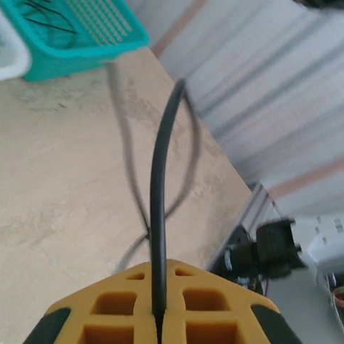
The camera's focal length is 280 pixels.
The spot at x=188, y=58 has a depth from the camera of 77 centimeters.
The front-to-back separation from the spot at x=8, y=42 back to the spot at x=316, y=77 is 33 centimeters.
When the spot at x=280, y=249 and the spot at x=252, y=202 are compared by camera distance, the farther is the spot at x=252, y=202.
For the spot at x=196, y=110 versus the spot at x=89, y=46, the deeper object is the spot at x=196, y=110.
